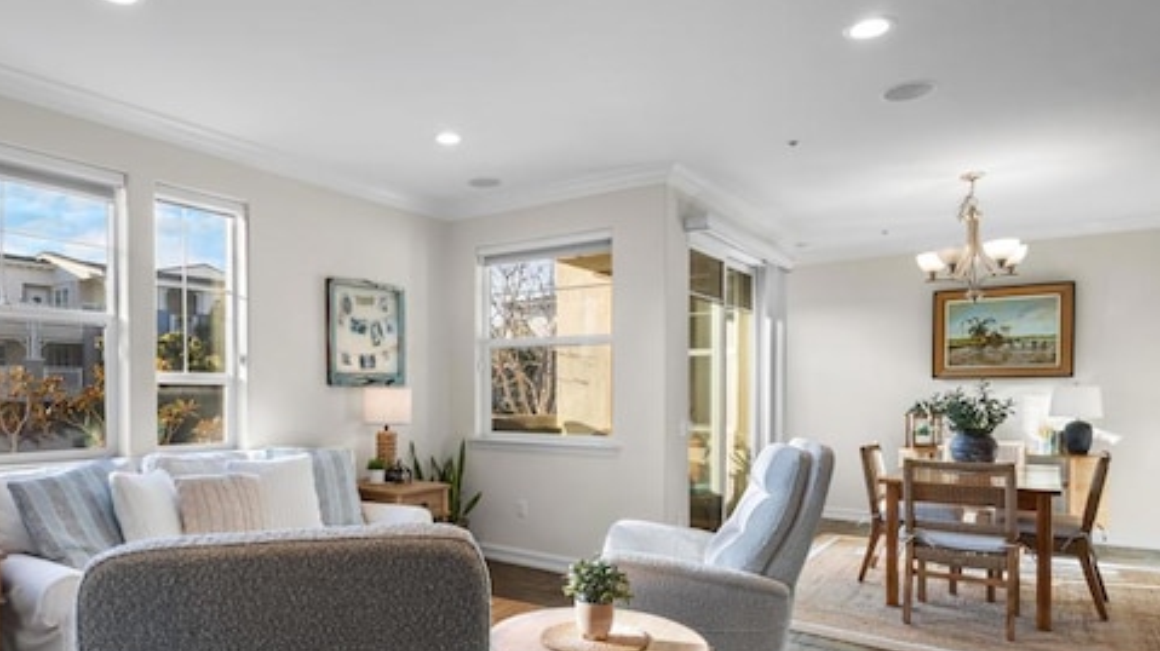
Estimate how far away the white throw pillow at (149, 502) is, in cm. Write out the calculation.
Edges: (140, 471), (150, 540)
Actual size ≈ 29.3 cm
Apparent size = √((150 - 140)² + (540 - 471)²) = 70 px
Focal length ≈ 750 px
Distance from the camera = focal length · actual size / apparent size = 750 · 29.3 / 70 = 313.9 cm
